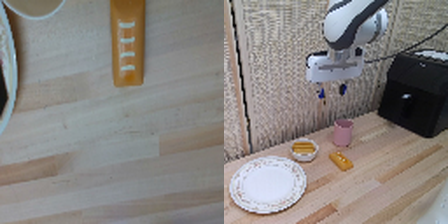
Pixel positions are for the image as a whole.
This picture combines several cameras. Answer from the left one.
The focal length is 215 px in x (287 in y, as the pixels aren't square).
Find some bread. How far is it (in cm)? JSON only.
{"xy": [125, 44], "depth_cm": 30.3}
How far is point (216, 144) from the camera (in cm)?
39.1
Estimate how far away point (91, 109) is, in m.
0.367
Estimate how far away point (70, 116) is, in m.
0.371
